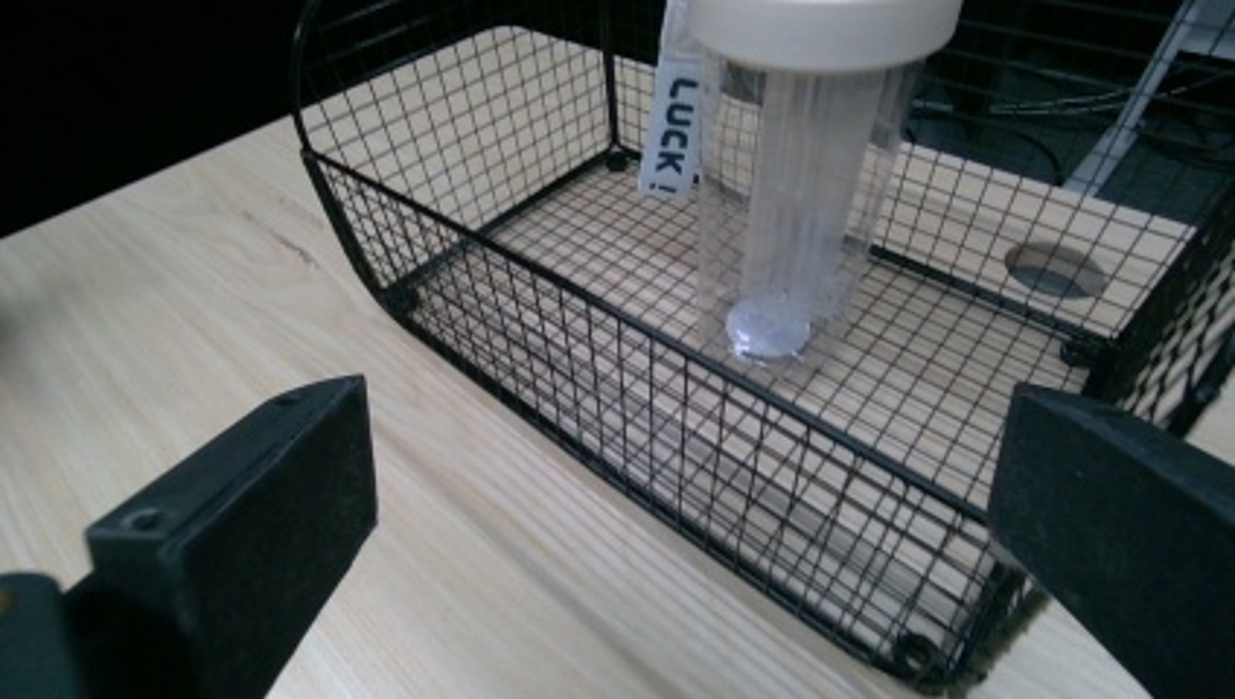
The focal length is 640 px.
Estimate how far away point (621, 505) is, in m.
0.264
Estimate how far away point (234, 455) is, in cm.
6.7
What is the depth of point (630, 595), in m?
0.238
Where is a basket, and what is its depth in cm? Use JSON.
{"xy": [502, 219], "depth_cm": 40.0}
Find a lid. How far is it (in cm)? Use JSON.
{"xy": [782, 36], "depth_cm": 17.9}
